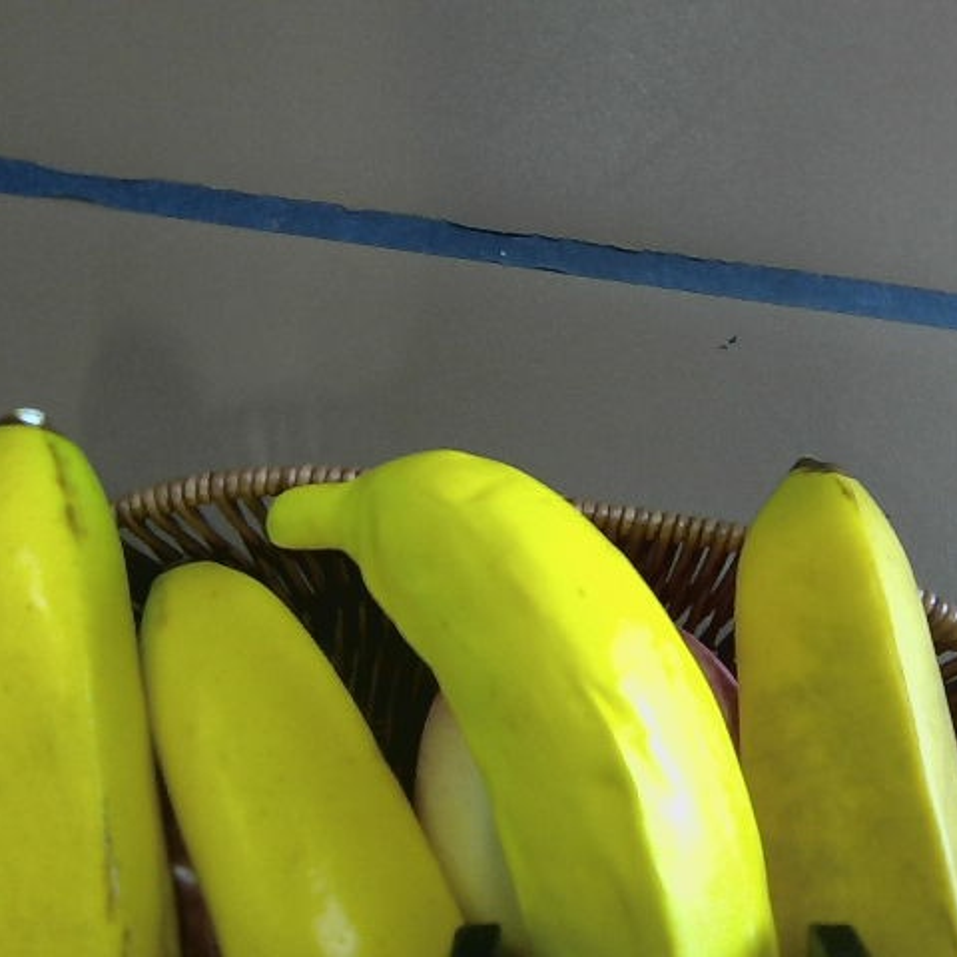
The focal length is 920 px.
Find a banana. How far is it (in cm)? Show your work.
Pixel: (573, 682)
Edge pixels: (476, 757), (676, 630)
Size in the image = √((676 − 476)² + (757 − 630)²) = 237 px
Real size ≈ 3.8 cm
Depth = focal length × real size / size in the image = 920 × 3.8 / 237 = 14.8 cm
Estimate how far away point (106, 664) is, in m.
0.175
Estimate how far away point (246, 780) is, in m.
0.175
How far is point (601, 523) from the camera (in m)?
0.210
